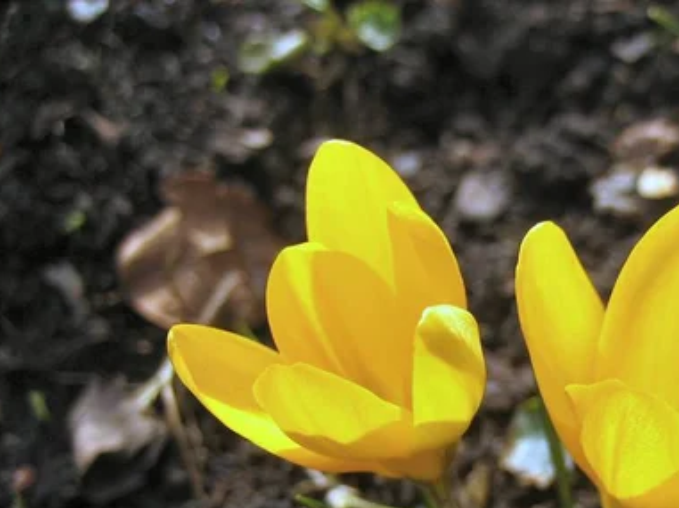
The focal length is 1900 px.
Where along the depth axis is the yellow flower cluster, counting from the camera in cm? Digits only. Answer: 24.2
What is the distance between the camera and the yellow petal at (x=558, y=323) in cm? Digits only. Answer: 23.7
Which is farther away in this picture, point (x=548, y=22) or point (x=619, y=362)? Answer: point (x=548, y=22)
Quick one: depth of point (x=147, y=70) in cm? Digits only. Answer: 35.1
the depth at point (x=102, y=273) in cm? Digits only. Answer: 33.0
Could you tell me how far apart the yellow petal at (x=558, y=323) and point (x=619, y=362) really are in cm? Digits only. Answer: 1.1
